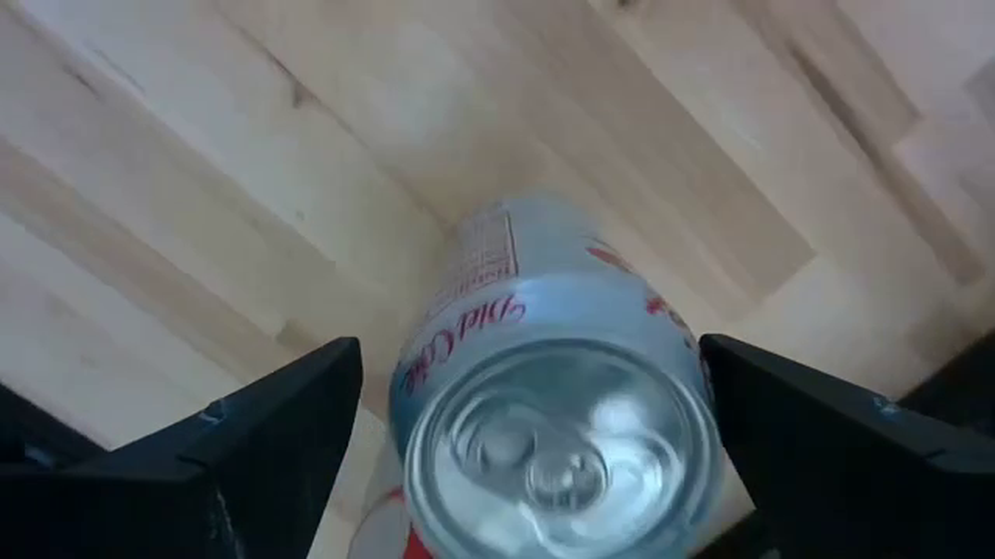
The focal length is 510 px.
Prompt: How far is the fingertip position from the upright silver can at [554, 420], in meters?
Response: 0.026 m

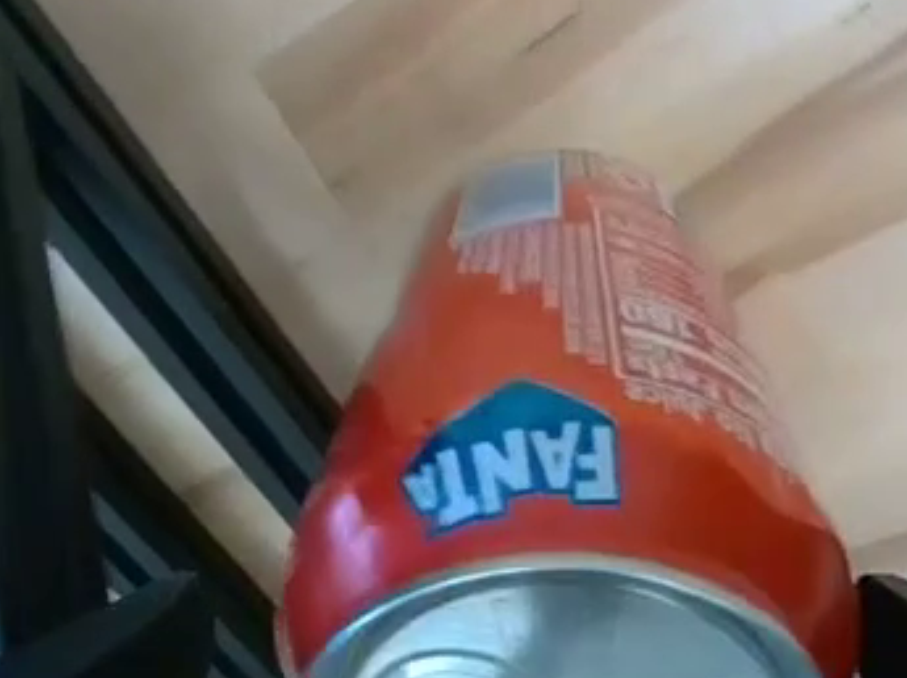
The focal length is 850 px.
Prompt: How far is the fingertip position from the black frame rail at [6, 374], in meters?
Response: 0.085 m

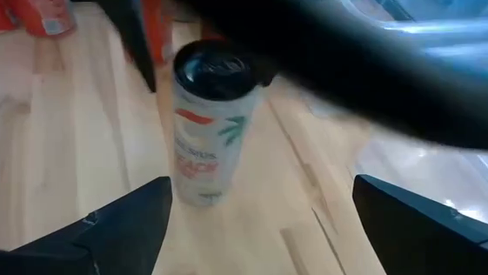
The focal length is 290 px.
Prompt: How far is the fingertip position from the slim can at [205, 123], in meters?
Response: 0.079 m

